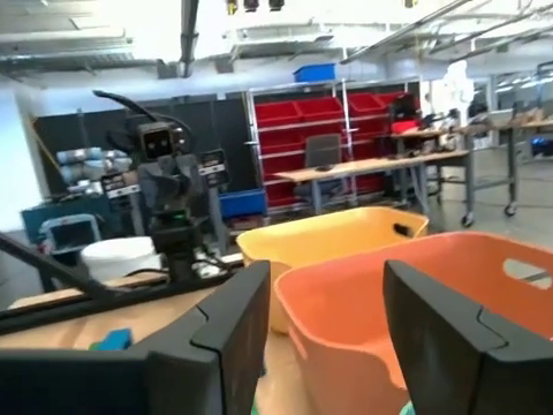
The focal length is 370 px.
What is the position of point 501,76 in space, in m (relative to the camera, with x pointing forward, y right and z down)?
(4.671, 2.908, -1.688)

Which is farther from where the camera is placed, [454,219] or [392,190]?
[392,190]

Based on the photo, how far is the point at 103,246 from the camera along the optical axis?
2191mm

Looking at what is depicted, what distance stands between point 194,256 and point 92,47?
14.712ft

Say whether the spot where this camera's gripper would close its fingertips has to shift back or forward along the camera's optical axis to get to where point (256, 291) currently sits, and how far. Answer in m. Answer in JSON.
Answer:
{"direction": "back", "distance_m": 0.025}

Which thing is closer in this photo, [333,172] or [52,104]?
[333,172]

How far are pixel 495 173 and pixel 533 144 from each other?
160.1 centimetres

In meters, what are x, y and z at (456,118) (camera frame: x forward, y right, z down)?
(3.511, 1.735, -0.859)

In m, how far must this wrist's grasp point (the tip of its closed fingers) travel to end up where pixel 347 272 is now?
0.343

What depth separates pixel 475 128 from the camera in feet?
10.525

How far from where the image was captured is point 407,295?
0.279 ft

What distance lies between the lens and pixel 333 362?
0.875ft

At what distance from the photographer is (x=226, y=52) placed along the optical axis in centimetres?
461.3

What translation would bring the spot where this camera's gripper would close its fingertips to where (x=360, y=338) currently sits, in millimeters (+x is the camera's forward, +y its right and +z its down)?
(336, 85, 138)

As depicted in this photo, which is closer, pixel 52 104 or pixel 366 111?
pixel 366 111

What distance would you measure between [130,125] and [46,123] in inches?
143.81

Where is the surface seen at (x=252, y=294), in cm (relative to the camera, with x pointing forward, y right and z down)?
(8.1, -0.5, 1.9)

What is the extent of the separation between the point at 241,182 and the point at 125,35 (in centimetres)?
213.8

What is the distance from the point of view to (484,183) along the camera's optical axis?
11.334 ft

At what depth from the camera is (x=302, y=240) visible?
2.159 ft

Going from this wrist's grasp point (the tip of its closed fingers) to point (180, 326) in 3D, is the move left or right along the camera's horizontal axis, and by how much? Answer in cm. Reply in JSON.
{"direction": "left", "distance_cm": 3.2}

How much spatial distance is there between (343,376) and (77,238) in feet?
8.258

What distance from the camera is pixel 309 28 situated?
14.891 ft

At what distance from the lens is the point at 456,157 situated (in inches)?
136.37

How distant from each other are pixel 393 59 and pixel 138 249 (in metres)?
4.281

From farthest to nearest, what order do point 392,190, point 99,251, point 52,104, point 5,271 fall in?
point 52,104 → point 392,190 → point 5,271 → point 99,251

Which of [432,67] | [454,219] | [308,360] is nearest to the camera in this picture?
[308,360]
